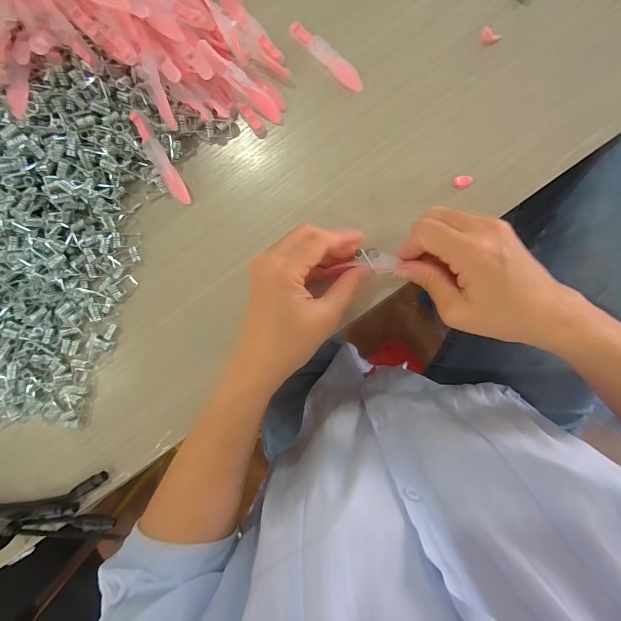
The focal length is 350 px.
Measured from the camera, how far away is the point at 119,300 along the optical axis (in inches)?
12.15

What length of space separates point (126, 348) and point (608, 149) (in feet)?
1.461

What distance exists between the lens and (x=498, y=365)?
372 mm

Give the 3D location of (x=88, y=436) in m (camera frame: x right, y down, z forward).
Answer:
(-0.198, 0.112, 0.309)

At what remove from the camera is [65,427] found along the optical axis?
1.008ft

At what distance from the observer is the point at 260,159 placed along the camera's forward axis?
30.1cm

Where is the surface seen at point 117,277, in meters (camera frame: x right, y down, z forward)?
(-0.171, -0.029, 0.305)

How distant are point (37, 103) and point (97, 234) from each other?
0.352ft

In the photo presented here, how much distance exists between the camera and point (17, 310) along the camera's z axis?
0.295 meters

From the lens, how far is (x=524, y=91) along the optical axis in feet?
0.941

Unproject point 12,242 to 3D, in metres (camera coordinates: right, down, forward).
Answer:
(-0.245, -0.056, 0.285)

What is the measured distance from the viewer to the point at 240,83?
0.280m

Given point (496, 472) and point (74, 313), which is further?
point (74, 313)

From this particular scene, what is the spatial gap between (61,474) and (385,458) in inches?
11.29

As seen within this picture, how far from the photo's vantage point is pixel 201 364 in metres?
0.308

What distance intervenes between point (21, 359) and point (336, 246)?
0.288 m

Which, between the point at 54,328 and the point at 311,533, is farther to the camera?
the point at 54,328

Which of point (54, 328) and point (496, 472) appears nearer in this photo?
point (496, 472)

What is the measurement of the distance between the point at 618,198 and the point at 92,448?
19.36 inches

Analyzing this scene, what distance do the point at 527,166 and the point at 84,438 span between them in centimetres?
44.4

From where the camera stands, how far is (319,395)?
16.07 inches
